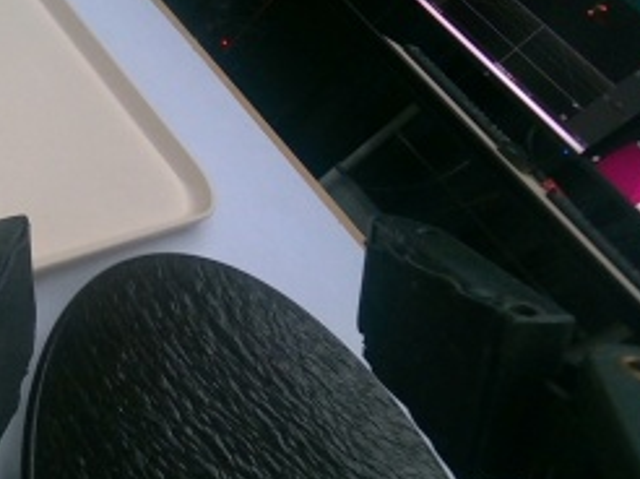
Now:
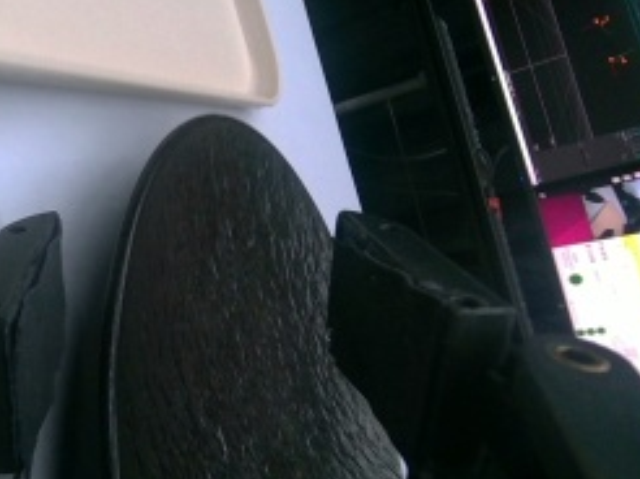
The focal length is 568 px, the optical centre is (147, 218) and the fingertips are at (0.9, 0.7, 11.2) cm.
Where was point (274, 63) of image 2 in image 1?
[205, 181]
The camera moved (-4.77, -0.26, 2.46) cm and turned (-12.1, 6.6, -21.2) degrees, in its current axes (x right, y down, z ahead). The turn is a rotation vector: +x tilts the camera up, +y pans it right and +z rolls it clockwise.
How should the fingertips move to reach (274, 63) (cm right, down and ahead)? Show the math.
Match in image 1: (205, 181)
Lens distortion: small
With the camera's turn undone = (205, 181) rotated by (12.1, -6.6, 21.2) degrees = (174, 73)
Parallax in x = 174 - 274 = -100 px
Pixels from centre = 174 - 147 = 27 px
Depth = (focal length * move right - pixels from centre * move ahead) / parallax = (568 * (-4.77) - 27 * 2.46) / (-100) = (-2709.36 - 66.42) / (-100) = -2775.78 / (-100) = 27.8 cm
Right of the camera = (x - centre x) * depth / focal length = (274 - 147) * 27.8 / 568 = 6.2 cm
Down from the camera = (y - centre y) * depth / focal length = (63 - 218) * 27.8 / 568 = -7.6 cm
Offset = (right, down, depth) - fingertips = (6.2, -7.6, 27.8) - (0.9, 0.7, 11.2) = (5.3, -8.3, 16.6) cm
Between the fingers? no
